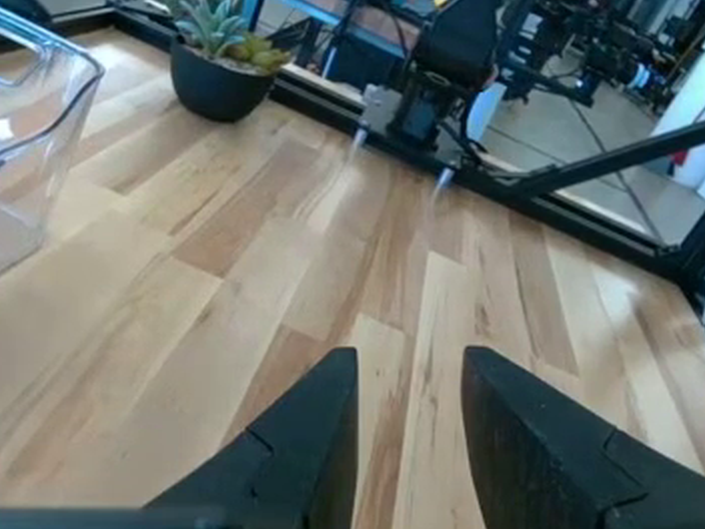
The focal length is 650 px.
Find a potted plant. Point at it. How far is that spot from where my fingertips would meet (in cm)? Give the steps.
Where the fingertips would meet: pixel (418, 380), depth ≈ 11.0 cm
Potted plant: pixel (227, 63), depth ≈ 59.7 cm
Ahead = object depth − fingertip depth = 59.7 − 11.0 = 48.7 cm
Right of the fingertips ≈ -13.1 cm
Down from the fingertips ≈ -20.6 cm
Straight-line distance = √(ahead² + right² + down²) = √(48.7² + (-13.1)² + (-20.6)²) = 54.5 cm
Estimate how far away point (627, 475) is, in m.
0.064
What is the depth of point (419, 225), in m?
0.616
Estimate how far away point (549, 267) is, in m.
0.662
